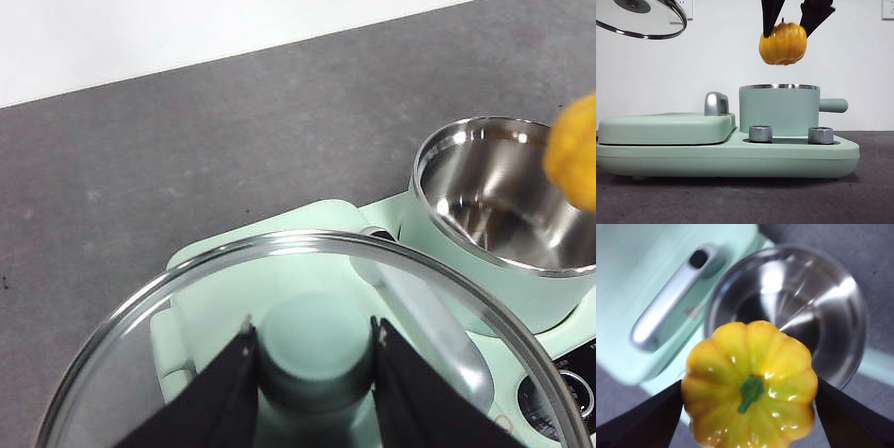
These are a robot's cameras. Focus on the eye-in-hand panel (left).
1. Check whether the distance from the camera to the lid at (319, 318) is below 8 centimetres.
no
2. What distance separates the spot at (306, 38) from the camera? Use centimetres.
~75.1 centimetres
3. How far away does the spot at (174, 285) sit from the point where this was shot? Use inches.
~7.2 inches
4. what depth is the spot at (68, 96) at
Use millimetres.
~642 millimetres
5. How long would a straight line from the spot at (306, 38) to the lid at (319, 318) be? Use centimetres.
~70.5 centimetres
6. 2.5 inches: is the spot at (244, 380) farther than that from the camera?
yes
